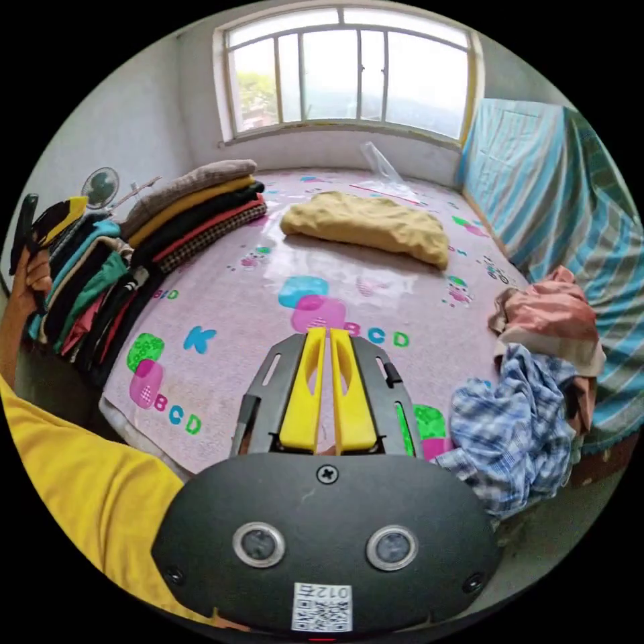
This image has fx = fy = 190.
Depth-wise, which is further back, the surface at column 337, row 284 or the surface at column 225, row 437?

surface at column 337, row 284

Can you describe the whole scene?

A bed with a pink, letter-patterned cover sits below a bright window, with a folded yellowish item lying on it. A stack of folded clothes is on the left, and crumpled clothes, including a blue plaid one, are on the right near a striped cloth. A black and yellow gripper is in the foreground, and a person in a yellow sleeve holds a similar one at the left.

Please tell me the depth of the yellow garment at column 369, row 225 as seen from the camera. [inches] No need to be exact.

25

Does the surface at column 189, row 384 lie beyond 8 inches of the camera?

Yes

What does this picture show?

A hand-held gripper with yellow jaws points toward a bed with folded clothes stacked on one side and crumpled clothes on the other.

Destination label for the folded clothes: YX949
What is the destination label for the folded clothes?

The destination label for the folded clothes is YX949.

